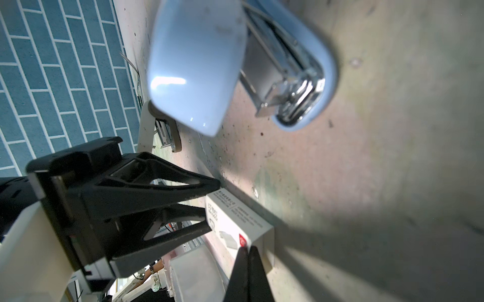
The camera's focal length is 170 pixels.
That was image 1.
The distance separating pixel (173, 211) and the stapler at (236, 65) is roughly 144 mm.
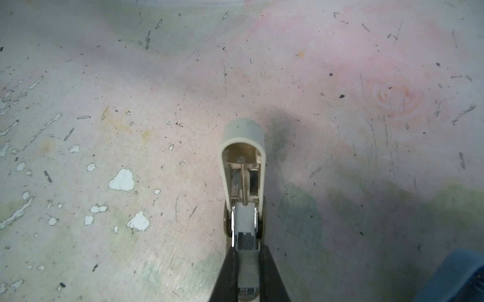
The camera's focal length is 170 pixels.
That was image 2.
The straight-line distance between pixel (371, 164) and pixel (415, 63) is 103 mm.
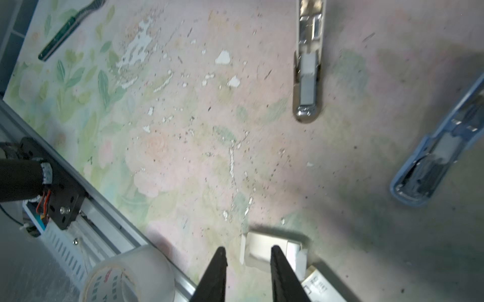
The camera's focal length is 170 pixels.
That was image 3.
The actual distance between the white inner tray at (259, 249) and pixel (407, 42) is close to 238 mm.
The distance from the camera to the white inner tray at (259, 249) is 183 mm.
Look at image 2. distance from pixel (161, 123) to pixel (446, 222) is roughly 238 mm
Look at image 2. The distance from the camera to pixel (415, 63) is 155 mm.
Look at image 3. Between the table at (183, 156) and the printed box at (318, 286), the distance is 197 mm.
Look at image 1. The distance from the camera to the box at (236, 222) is 98 mm.
